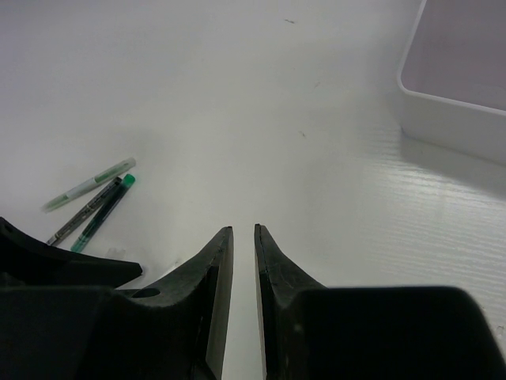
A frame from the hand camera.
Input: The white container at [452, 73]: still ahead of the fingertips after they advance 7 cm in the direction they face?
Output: yes
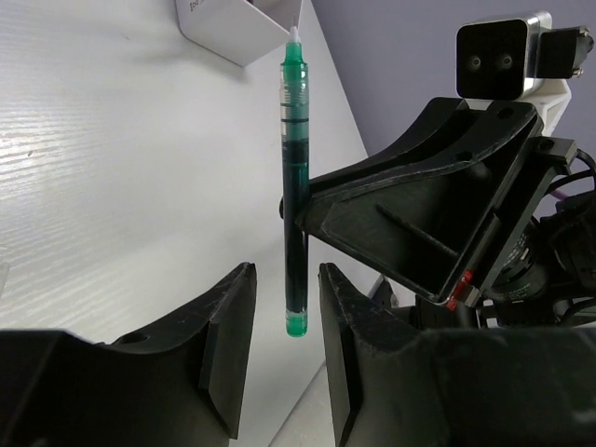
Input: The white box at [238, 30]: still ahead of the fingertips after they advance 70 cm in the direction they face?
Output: no
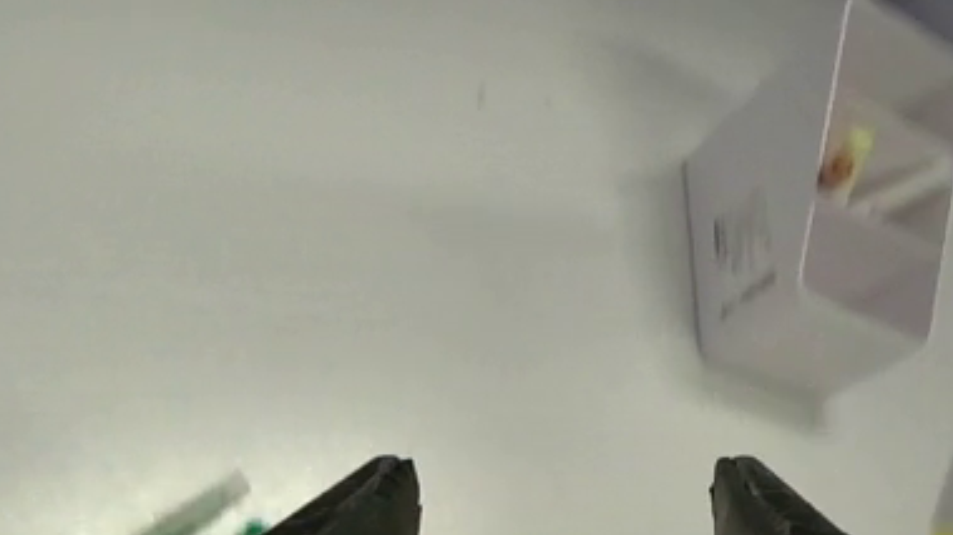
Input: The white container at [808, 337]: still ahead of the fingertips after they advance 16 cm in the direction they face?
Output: yes
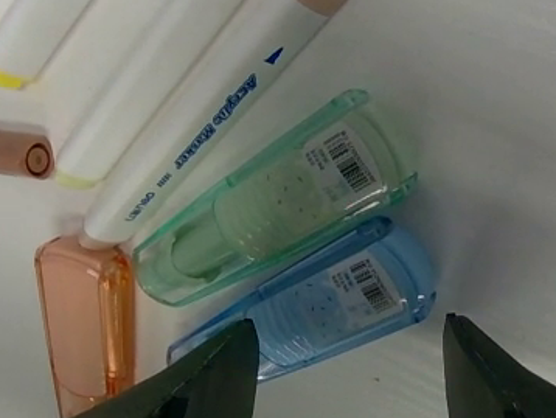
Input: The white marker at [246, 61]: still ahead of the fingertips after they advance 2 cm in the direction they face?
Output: yes
